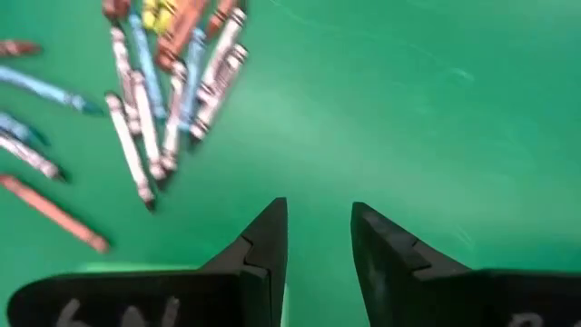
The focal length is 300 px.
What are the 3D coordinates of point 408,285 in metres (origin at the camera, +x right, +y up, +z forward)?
(0.026, -0.027, 0.065)

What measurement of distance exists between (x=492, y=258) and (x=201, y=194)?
25.1 cm

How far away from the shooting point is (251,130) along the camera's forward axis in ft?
0.826

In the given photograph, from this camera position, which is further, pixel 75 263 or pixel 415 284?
pixel 75 263

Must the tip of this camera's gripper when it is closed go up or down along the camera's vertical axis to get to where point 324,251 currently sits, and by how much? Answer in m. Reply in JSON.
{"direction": "down", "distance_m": 0.053}

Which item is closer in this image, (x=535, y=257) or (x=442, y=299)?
(x=442, y=299)

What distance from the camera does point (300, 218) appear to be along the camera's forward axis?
24.4cm

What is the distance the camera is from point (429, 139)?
0.260m

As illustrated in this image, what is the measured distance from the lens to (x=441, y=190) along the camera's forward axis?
25.4 centimetres

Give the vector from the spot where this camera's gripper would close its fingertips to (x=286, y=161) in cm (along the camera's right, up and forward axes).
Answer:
(-1.5, 2.1, 14.1)

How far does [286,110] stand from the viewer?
0.840 feet

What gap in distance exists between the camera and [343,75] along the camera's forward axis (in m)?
0.263

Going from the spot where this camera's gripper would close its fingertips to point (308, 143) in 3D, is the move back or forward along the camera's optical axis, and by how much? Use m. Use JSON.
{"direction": "forward", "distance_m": 0.144}

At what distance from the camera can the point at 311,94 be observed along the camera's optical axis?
259 mm

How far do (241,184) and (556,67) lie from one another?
313mm

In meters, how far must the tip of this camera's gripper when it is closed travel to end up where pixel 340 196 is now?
0.143

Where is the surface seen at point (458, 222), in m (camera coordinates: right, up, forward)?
(0.143, -0.050, 0.251)

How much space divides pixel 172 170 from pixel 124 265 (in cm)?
8.2

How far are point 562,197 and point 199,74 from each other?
0.338m

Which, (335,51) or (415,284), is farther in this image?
(335,51)

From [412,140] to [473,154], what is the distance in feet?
0.186

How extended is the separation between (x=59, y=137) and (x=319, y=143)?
0.215m

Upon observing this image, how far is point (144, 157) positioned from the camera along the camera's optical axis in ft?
0.788

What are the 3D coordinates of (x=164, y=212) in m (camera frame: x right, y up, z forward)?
(-0.102, -0.039, 0.237)

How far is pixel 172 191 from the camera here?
24.0 cm
